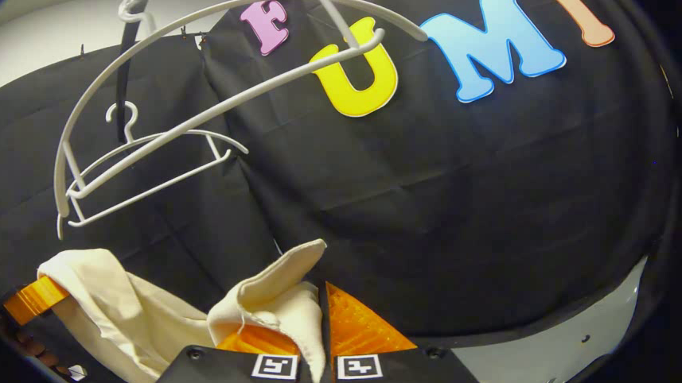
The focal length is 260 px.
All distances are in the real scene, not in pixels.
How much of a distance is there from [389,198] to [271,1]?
3.108 feet

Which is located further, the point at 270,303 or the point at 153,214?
the point at 153,214

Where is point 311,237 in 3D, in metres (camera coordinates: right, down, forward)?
(-0.105, 0.191, 0.914)

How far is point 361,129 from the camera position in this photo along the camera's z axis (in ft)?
2.304

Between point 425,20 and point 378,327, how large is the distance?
0.741m

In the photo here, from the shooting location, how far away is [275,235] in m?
1.013

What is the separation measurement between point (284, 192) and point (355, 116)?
41.3 cm

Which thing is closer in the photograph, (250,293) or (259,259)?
(250,293)

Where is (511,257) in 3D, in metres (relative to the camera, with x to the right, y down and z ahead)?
(0.494, 0.220, 0.591)

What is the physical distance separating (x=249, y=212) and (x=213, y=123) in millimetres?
457

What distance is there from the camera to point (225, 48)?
89.9cm

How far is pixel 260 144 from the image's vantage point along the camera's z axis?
914mm

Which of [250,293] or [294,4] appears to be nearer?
[250,293]

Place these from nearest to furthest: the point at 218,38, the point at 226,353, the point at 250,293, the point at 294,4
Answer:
the point at 226,353 → the point at 250,293 → the point at 294,4 → the point at 218,38

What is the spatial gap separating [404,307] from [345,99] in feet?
2.726

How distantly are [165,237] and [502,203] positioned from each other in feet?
3.386

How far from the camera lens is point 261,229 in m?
0.971

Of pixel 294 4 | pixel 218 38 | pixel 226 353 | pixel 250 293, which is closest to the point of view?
pixel 226 353

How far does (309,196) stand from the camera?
2.829 feet

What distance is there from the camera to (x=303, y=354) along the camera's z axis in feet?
0.252

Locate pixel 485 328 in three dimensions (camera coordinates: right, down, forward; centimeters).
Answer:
(55.7, 58.8, 70.5)

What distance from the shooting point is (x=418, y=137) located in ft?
2.071

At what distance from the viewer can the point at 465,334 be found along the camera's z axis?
2.473ft
